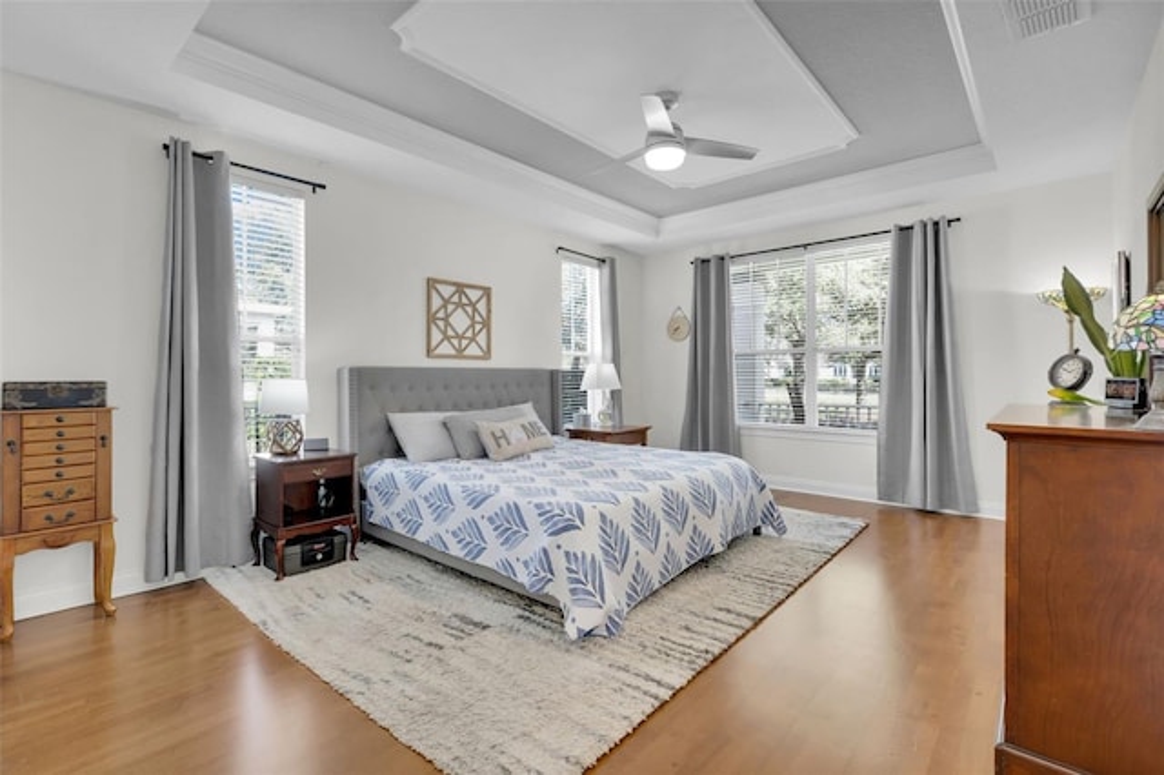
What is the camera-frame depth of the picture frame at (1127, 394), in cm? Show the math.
Edges: (1104, 394), (1147, 394)
Real size parallel to the image plane ≈ 14.3 cm
Size in the image = 1147 − 1104 = 43 px
Focal length ≈ 570 px
Distance = focal length × real size / size in the image = 570 × 14.3 / 43 = 189.6 cm
